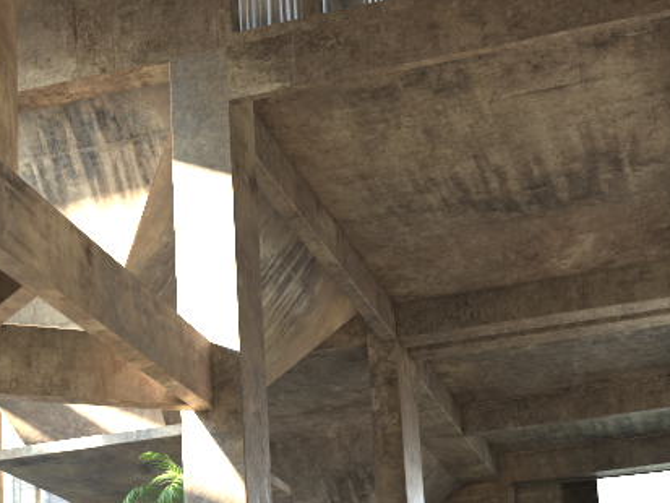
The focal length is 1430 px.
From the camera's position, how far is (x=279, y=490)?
18187 millimetres

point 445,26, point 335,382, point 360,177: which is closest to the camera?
point 445,26

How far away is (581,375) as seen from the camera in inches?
975

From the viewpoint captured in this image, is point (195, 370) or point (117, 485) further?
point (117, 485)

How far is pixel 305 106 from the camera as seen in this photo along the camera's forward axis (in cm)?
1586

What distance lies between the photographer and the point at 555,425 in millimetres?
27533

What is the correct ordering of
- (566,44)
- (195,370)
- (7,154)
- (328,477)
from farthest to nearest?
(328,477) > (566,44) > (195,370) > (7,154)

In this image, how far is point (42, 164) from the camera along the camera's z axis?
1575 cm

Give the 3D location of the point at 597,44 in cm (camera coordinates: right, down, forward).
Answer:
(264, -202, 1505)

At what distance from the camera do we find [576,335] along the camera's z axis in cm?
2126

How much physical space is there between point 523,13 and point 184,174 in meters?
3.53

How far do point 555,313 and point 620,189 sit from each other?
287 cm

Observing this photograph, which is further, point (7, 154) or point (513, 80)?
point (513, 80)

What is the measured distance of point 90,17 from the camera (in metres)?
15.3

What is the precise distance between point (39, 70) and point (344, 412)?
10.5 metres

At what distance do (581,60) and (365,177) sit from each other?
10.6 feet

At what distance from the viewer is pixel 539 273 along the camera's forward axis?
2045 cm

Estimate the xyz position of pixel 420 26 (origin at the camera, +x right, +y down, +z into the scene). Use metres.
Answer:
(0.81, -2.06, 14.16)

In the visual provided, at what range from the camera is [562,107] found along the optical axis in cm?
1618

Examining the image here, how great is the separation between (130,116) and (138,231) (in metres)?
1.21

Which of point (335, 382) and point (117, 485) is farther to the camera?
point (335, 382)

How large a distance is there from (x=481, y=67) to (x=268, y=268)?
436 centimetres

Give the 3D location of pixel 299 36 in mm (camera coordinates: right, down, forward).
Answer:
(-341, -2019, 14512)
